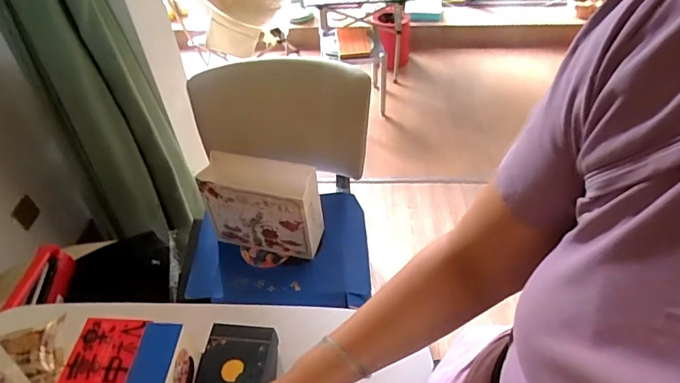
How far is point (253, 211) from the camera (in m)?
1.057
